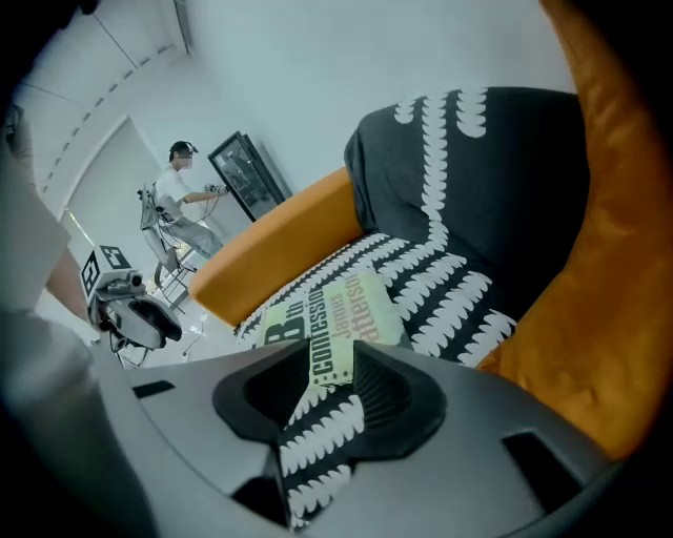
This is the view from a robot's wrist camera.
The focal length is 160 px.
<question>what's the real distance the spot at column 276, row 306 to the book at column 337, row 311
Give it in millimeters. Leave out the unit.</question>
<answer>145</answer>
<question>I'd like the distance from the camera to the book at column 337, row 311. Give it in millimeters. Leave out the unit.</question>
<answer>252</answer>
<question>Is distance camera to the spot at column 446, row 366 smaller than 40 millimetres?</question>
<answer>no</answer>
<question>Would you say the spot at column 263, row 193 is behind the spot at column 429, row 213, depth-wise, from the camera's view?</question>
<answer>yes</answer>
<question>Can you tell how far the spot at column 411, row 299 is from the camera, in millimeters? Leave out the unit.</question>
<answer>247</answer>
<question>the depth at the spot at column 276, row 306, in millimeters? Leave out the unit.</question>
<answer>319</answer>
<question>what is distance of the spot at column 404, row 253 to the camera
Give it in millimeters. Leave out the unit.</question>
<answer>340</answer>
